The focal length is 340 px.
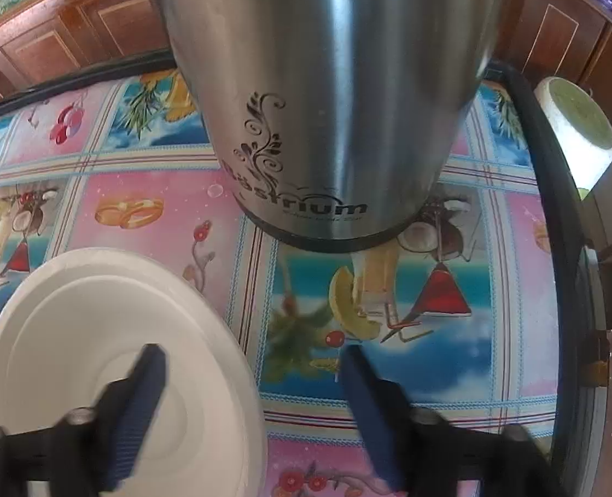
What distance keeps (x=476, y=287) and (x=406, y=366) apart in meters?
0.059

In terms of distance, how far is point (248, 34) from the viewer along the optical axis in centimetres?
6.6

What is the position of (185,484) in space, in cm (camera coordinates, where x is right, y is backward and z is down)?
(-5.6, -13.2, 12.0)

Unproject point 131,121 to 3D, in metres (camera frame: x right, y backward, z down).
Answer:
(-0.132, -0.224, -0.102)

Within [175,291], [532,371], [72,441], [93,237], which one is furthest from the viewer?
[93,237]

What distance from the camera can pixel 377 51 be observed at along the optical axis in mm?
71

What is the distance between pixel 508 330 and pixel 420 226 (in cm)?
7.8

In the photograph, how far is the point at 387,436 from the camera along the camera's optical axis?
0.243ft

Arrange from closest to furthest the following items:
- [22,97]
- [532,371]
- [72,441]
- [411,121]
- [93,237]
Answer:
[72,441] → [411,121] → [532,371] → [93,237] → [22,97]

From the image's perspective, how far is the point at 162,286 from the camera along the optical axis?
12.2 cm

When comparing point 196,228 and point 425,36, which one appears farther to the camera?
point 196,228

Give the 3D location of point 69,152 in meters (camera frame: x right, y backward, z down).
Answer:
(-0.190, -0.218, -0.082)

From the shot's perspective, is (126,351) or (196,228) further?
(196,228)

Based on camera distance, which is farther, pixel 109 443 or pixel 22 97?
pixel 22 97

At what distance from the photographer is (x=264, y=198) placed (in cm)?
14.1

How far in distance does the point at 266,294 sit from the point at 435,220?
0.104 m

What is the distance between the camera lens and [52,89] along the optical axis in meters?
0.248

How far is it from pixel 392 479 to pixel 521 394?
127mm

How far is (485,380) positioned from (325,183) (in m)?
0.131

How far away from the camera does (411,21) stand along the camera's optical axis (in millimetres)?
63

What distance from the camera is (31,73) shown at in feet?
2.664

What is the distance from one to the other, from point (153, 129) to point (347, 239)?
0.540ft

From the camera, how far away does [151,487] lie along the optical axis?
5.15 inches
